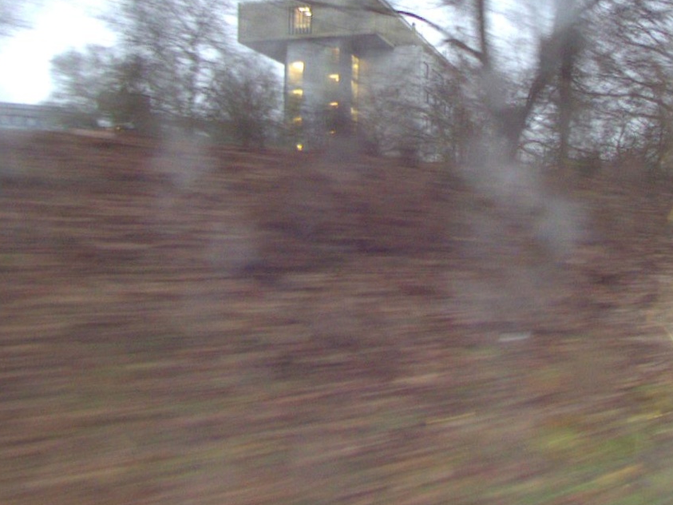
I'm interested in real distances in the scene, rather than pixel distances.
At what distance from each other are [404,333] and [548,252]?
2.76 m

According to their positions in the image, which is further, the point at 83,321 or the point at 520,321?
the point at 520,321

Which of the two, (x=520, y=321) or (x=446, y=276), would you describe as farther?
(x=446, y=276)

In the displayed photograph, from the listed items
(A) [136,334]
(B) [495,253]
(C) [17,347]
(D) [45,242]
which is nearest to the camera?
(C) [17,347]

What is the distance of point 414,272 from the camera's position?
7299 millimetres

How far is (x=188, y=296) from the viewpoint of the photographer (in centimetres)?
575

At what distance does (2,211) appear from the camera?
6059 millimetres

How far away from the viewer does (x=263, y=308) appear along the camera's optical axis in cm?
588

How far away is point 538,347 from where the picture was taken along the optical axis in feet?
21.9

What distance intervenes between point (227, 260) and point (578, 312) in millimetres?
3372

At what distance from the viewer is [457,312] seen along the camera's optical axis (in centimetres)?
683

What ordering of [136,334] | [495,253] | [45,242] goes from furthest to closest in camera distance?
[495,253] → [45,242] → [136,334]

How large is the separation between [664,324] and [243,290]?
441 centimetres

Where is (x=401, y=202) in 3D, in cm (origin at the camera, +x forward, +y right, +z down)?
(909, 75, -55)

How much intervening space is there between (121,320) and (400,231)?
3330 millimetres

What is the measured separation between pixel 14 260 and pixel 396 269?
327cm

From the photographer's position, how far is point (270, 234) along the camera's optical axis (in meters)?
6.97

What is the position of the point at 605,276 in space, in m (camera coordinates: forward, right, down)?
(8.79, 3.02, 0.25)

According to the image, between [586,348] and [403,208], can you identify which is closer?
[586,348]

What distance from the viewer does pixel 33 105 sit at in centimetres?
2646

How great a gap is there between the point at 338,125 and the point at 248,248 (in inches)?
152

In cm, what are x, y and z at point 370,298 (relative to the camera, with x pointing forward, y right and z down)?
(669, 29, 37)

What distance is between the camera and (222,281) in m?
6.22
